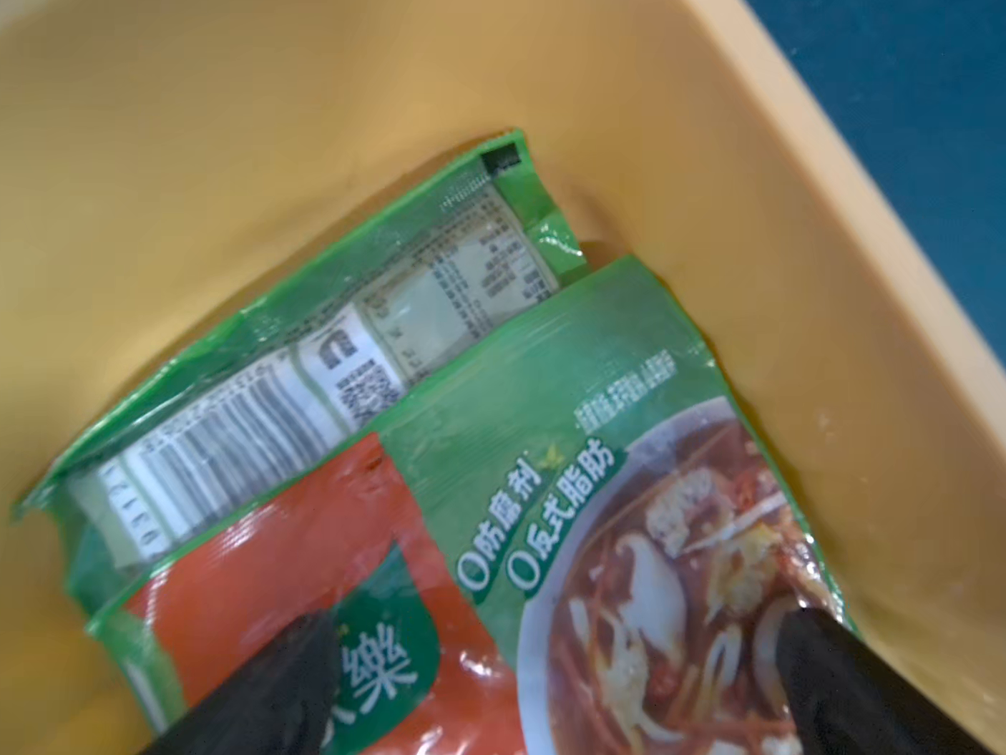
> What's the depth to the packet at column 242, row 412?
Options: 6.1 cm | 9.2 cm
9.2 cm
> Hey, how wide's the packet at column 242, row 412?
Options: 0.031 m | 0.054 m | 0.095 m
0.031 m
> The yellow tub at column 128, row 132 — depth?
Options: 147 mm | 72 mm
72 mm
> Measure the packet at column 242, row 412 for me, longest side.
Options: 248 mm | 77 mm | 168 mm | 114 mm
114 mm
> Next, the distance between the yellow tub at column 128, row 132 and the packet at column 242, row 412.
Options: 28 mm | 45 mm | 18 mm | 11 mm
45 mm
